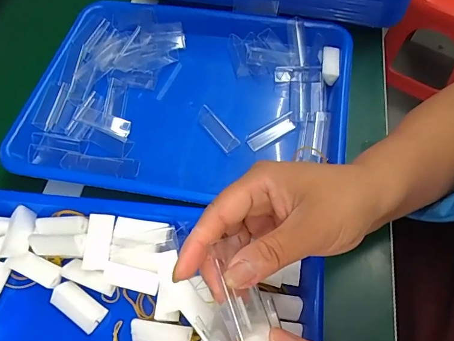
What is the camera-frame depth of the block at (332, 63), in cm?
41.6
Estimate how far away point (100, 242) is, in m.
0.302
